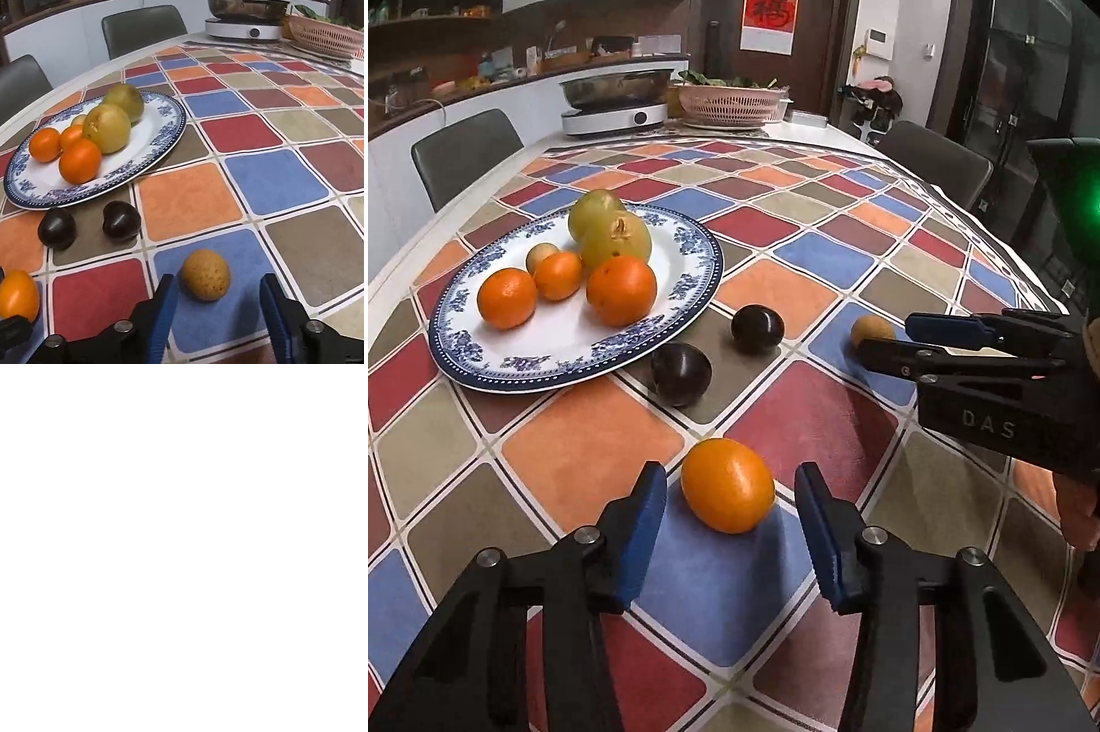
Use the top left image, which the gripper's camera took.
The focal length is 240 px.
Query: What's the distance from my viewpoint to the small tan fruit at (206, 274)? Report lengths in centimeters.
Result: The camera is 12.1 cm from the small tan fruit at (206, 274).
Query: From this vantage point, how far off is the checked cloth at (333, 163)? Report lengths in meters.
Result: The camera is 0.212 m from the checked cloth at (333, 163).
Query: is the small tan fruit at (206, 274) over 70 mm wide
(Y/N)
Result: N
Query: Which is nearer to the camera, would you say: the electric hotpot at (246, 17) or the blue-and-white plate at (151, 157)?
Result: The blue-and-white plate is closer to the camera.
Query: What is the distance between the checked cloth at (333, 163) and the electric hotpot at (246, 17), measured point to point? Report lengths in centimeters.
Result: Roughly 60.0 cm.
